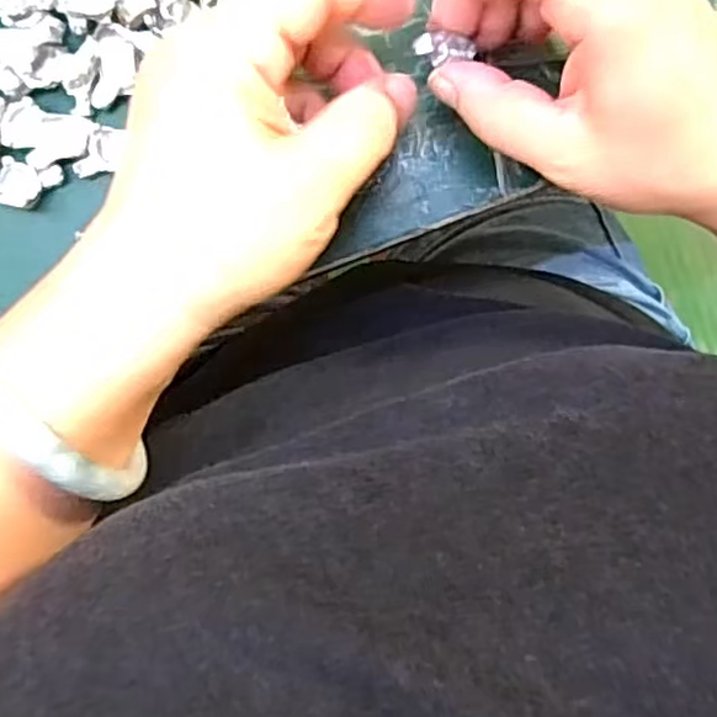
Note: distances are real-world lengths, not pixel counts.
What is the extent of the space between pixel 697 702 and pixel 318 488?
0.299ft

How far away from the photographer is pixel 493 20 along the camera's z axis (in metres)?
0.246

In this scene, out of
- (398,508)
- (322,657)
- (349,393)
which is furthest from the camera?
(349,393)

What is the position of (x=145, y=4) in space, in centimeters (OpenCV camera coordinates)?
(-7.1, -12.3, 25.7)

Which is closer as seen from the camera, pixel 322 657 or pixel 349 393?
pixel 322 657

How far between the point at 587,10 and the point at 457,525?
136 millimetres

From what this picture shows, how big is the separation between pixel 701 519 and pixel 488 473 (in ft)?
0.155

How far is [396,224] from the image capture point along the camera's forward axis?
27.2cm

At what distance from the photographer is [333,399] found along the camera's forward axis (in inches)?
10.20

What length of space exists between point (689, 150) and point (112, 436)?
182 millimetres

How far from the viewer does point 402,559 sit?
0.537 feet

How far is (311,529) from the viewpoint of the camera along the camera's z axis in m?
0.174

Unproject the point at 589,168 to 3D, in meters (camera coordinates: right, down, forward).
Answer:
(0.070, -0.058, 0.216)

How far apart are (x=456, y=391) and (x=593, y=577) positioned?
7.9cm

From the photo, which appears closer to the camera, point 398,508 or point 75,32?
point 398,508

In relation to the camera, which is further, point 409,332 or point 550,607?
point 409,332

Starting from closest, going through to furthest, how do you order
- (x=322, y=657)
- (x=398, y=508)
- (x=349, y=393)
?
(x=322, y=657) < (x=398, y=508) < (x=349, y=393)

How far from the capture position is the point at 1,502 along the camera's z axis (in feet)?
0.692

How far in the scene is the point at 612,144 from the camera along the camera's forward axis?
0.209 meters

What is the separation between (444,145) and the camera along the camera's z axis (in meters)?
0.266

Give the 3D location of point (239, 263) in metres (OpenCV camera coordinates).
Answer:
(-0.030, -0.026, 0.201)

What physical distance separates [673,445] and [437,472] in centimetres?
5.5

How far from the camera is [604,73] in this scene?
198 mm
